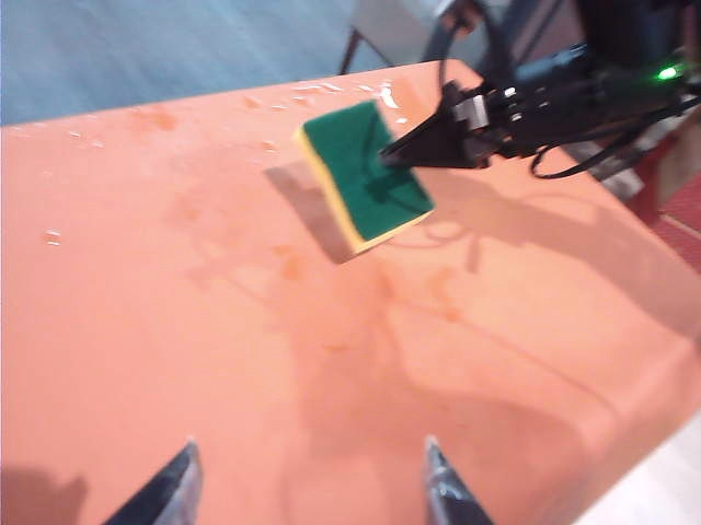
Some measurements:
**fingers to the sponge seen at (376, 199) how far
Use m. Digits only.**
0.300

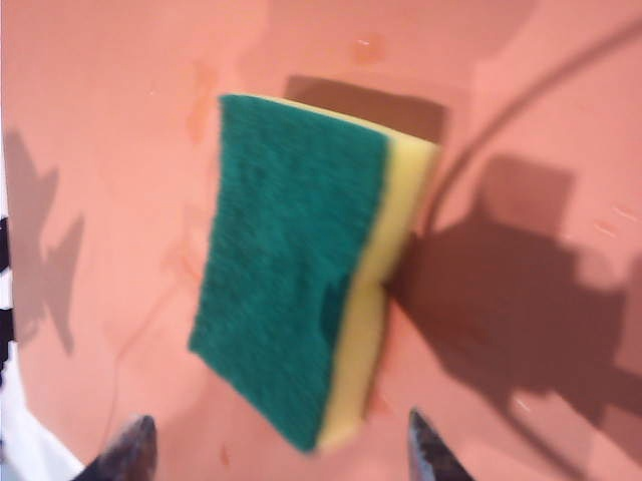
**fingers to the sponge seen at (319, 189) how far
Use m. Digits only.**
0.063

